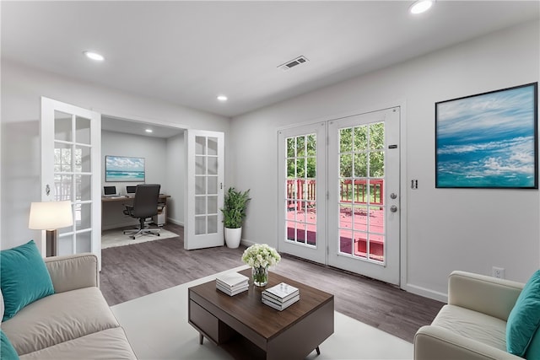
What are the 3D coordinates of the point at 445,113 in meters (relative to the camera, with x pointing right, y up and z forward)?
(1.72, 0.65, 2.41)

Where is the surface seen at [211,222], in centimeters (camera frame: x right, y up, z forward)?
(-108, -78, 454)

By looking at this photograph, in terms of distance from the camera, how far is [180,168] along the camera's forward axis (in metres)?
6.41

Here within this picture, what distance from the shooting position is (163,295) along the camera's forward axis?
257 centimetres

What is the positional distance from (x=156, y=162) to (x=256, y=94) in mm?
4477

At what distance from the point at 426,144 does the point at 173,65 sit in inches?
113

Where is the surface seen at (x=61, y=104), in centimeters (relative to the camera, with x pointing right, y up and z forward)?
(-236, 86, 277)

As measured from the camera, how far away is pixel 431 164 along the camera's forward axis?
2500mm

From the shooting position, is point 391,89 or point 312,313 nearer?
point 312,313

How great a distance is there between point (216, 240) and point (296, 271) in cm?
183

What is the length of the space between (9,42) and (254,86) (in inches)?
97.8

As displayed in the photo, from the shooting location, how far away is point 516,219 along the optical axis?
2072 millimetres

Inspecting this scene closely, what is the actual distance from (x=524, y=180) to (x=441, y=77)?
116cm

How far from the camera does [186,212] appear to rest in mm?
4262

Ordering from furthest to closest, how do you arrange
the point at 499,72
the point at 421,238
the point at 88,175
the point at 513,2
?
the point at 88,175 > the point at 421,238 > the point at 499,72 > the point at 513,2

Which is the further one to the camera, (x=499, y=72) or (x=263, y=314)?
(x=499, y=72)

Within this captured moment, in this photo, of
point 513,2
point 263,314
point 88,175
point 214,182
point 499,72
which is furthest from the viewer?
point 214,182

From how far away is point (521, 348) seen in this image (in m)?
1.00

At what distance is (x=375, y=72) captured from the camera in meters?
2.91

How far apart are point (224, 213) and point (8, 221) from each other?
2.73m

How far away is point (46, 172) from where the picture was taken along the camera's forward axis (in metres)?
2.58

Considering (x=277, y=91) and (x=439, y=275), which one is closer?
(x=439, y=275)

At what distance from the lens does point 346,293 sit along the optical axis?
262 centimetres
